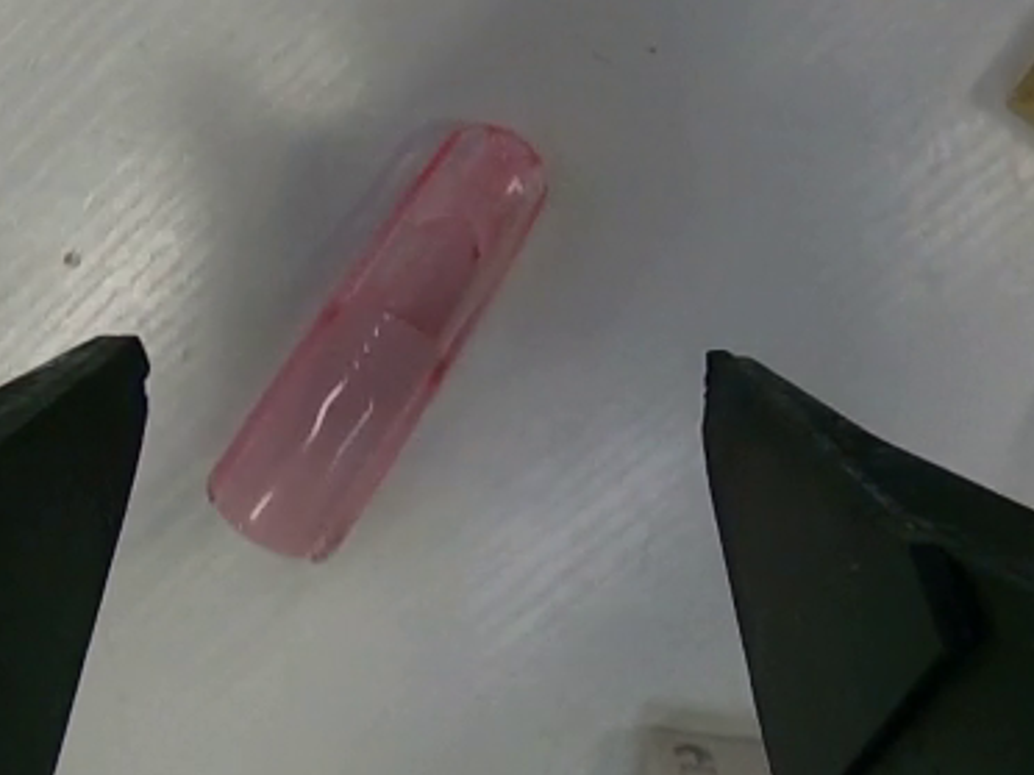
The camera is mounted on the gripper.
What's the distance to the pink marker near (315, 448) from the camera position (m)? roughly 0.190 m
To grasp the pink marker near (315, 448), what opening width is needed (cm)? roughly 2.4 cm
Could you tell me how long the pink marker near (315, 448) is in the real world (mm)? roughly 85 mm
